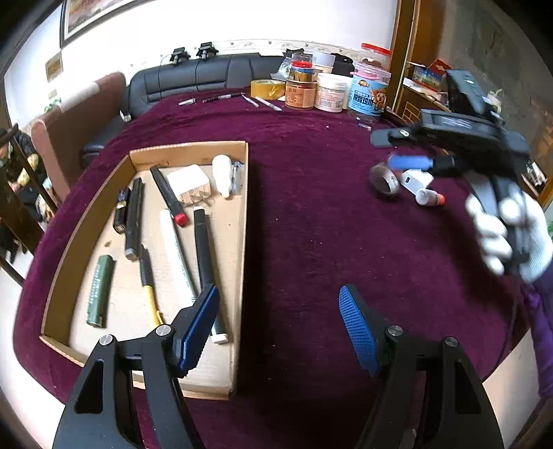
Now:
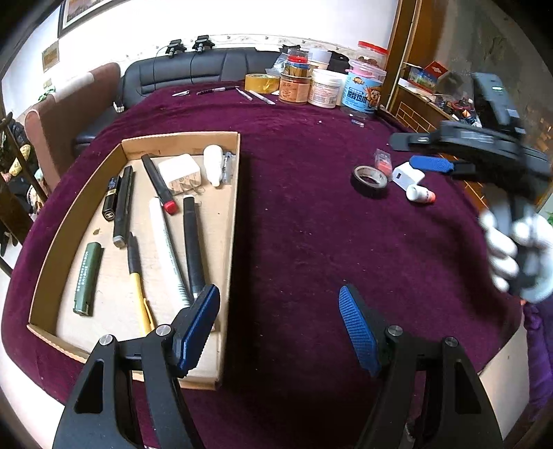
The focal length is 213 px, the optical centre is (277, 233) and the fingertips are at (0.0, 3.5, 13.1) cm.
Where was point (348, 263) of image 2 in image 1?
[356, 268]
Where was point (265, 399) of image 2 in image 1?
[277, 407]
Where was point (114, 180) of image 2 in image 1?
[124, 192]
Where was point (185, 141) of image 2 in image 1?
[193, 151]
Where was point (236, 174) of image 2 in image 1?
[246, 184]
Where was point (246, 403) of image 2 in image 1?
[258, 411]
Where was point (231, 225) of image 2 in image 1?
[242, 236]
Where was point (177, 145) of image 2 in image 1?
[185, 156]
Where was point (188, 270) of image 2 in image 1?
[200, 283]
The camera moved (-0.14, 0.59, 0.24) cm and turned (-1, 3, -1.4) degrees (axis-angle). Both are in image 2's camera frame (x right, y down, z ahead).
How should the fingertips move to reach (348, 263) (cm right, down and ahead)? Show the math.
Same point in image 1: (356, 268)
Lens distortion: small
Corrected for the turn = (356, 268) rotated by (1, -3, 1.4) degrees = (343, 265)
Disparity in x = 343 − 348 = -5 px, too small to triangulate
Depth ≈ 20.9 cm
Right of the camera ≈ 7.3 cm
Down from the camera ≈ 3.1 cm
From the fingertips = (right, down, depth) − fingertips = (7.3, 3.1, 20.9) − (0.0, 3.5, 13.1) = (7.3, -0.4, 7.8) cm
Would the fingertips close on that exact spot? no
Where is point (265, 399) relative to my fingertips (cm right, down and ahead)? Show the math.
Same point in image 1: (277, 407)
Lens distortion: too large to triangulate
Depth ≈ 12.2 cm
Right of the camera ≈ -0.9 cm
Down from the camera ≈ 12.3 cm
From the fingertips = (right, down, depth) − fingertips = (-0.9, 12.3, 12.2) − (0.0, 3.5, 13.1) = (-0.9, 8.8, -0.9) cm
Would the fingertips close on that exact spot? no
